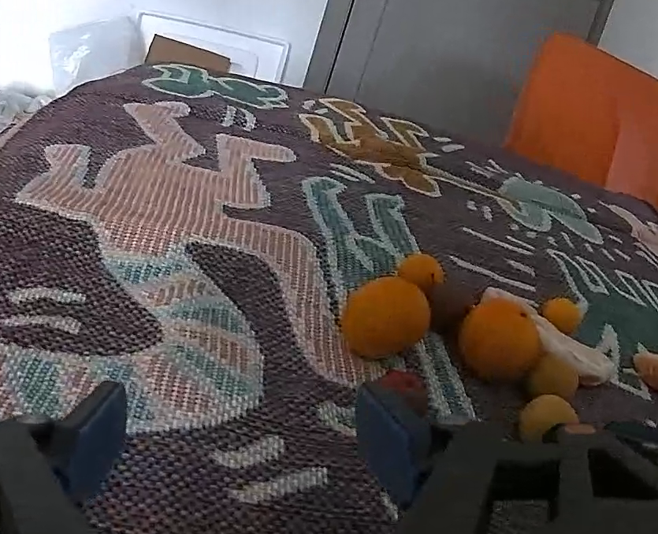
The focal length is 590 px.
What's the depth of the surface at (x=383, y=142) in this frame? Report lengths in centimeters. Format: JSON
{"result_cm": 49.8}

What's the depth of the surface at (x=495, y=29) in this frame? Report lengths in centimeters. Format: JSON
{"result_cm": 169.8}

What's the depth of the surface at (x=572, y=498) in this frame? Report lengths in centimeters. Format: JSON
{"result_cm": 7.4}

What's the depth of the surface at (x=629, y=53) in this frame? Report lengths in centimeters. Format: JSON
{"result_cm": 155.5}

